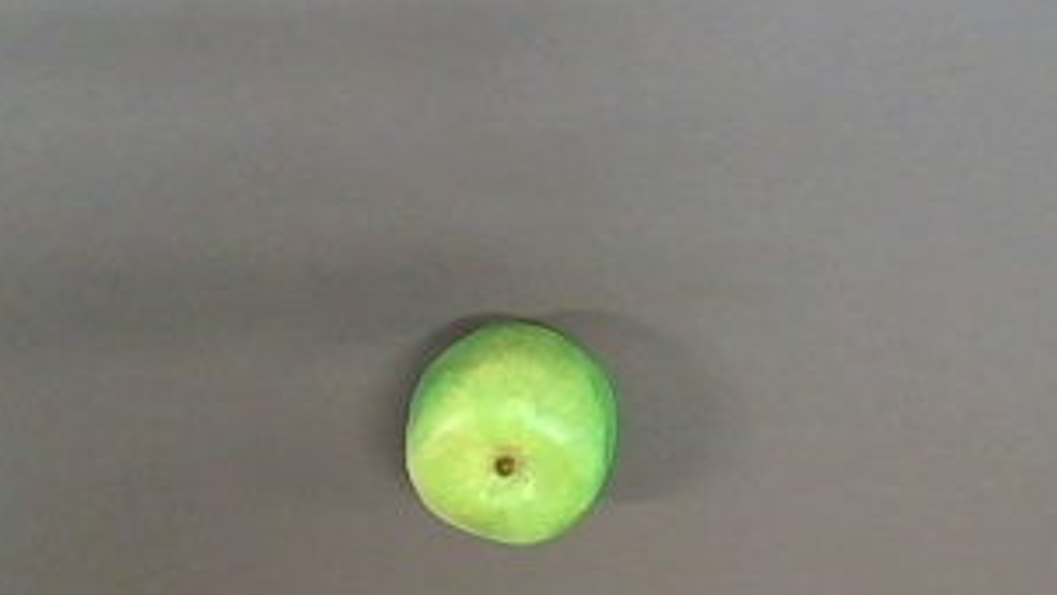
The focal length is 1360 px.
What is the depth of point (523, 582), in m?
0.580
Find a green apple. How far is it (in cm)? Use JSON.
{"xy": [516, 411], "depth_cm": 48.5}
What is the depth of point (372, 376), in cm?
55.4
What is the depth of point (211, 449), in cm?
56.3
